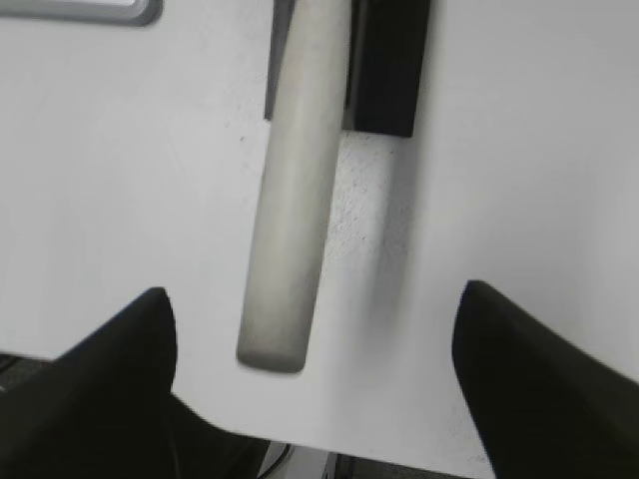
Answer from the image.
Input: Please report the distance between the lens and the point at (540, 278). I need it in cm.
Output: about 25.6 centimeters
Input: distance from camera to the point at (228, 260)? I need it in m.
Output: about 0.271 meters
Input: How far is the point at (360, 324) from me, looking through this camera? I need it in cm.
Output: about 26.8 centimeters
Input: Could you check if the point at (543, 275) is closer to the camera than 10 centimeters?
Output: no
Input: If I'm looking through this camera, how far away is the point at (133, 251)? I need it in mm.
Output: about 276 millimeters
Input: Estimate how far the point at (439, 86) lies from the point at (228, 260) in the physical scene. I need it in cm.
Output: about 14.5 centimeters
